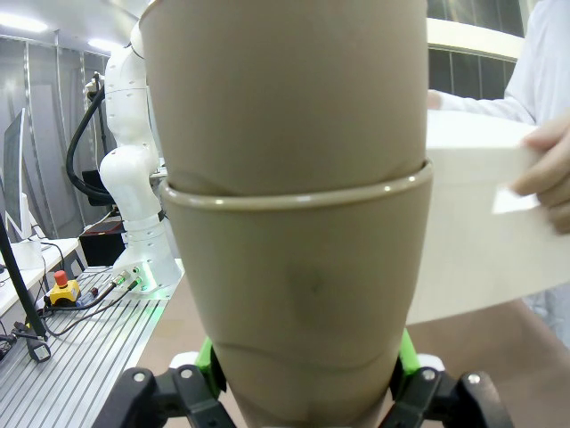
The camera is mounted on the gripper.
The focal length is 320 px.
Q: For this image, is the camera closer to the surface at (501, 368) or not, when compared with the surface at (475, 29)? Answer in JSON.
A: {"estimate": true}
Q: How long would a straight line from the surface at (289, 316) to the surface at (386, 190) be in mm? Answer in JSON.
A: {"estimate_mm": 36}
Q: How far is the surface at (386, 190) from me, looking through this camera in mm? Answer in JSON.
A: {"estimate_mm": 62}
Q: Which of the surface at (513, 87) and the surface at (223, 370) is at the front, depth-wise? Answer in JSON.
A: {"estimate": "surface at (223, 370)"}
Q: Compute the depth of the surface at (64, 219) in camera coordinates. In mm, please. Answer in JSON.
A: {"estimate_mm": 3302}
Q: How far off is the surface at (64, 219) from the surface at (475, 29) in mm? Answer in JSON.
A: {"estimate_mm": 7003}
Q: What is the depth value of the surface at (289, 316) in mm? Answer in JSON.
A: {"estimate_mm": 73}
